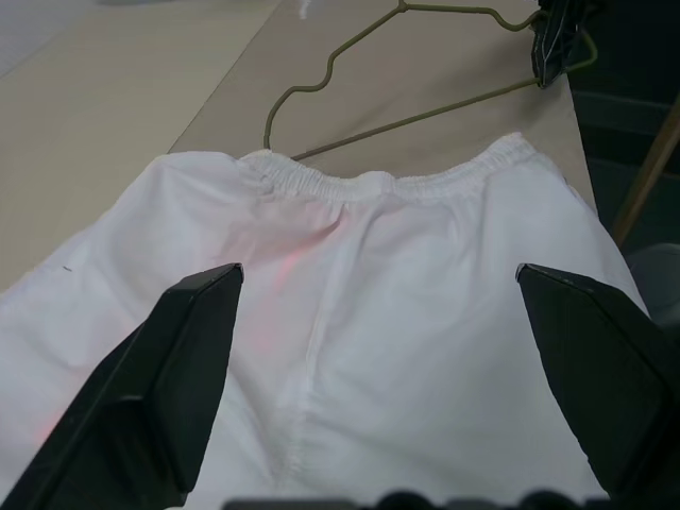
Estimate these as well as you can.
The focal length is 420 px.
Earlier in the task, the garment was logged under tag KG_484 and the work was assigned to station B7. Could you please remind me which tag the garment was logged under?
KG_484
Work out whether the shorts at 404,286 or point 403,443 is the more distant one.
The shorts at 404,286 lie farther out.
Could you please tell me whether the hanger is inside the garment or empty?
The hanger is empty, with no garment hanging on it.
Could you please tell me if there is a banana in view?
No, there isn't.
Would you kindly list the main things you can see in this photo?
I can see a white garment with an elastic waistband, a green hanger, a light-coloured surface and two dark gripper fingers.
